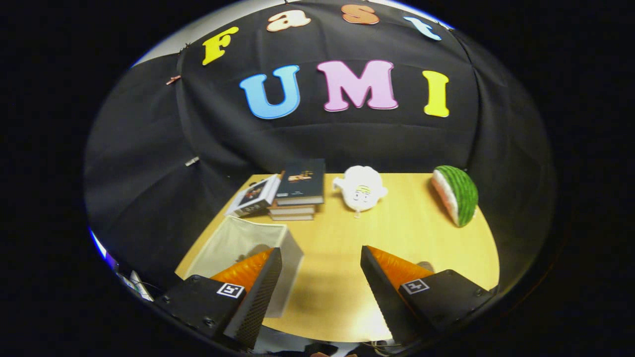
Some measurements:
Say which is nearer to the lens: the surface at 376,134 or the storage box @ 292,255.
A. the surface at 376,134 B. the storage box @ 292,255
B
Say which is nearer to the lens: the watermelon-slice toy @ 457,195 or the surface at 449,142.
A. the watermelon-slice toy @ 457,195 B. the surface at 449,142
A
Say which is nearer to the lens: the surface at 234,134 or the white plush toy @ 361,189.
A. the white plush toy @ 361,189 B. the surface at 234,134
A
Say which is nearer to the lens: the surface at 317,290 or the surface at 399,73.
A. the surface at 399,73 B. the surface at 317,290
B
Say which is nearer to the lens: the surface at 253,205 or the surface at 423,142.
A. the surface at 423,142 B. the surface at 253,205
B
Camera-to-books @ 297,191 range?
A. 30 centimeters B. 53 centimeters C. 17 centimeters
B
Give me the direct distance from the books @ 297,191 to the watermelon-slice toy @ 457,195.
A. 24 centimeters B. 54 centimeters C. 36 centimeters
B
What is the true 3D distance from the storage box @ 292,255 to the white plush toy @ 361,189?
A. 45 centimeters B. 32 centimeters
B
